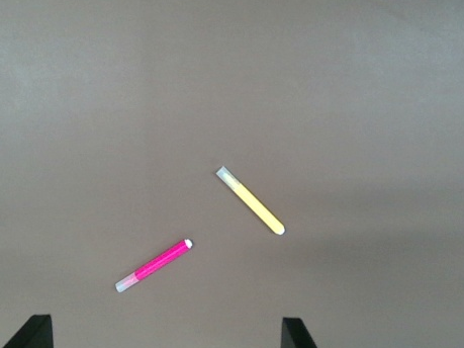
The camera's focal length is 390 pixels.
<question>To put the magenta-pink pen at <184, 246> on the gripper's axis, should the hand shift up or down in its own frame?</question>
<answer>Down.</answer>
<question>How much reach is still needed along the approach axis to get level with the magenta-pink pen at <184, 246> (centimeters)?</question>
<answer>41.5 centimeters.</answer>
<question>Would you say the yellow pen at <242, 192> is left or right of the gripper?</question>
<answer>Right.</answer>
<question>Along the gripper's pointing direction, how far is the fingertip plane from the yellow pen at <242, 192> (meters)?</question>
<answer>0.407 meters.</answer>
